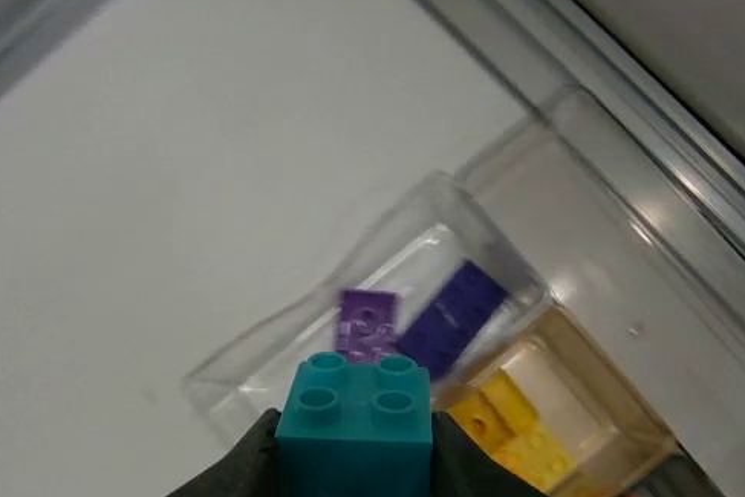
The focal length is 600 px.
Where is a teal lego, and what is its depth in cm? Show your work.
Position in the image: (357, 448)
Edges: (277, 429), (432, 437)
Span in pixels = √((432 − 277)² + (437 − 429)²) = 155 px
Real span ≈ 3.2 cm
Distance = focal length × real span / span in pixels = 600 × 3.2 / 155 = 12.4 cm
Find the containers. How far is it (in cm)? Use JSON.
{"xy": [250, 373], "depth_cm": 34.5}
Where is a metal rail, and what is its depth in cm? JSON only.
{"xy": [663, 129], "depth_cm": 34.7}
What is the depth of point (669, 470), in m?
0.263
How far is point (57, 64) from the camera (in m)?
0.387
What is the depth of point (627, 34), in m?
0.373
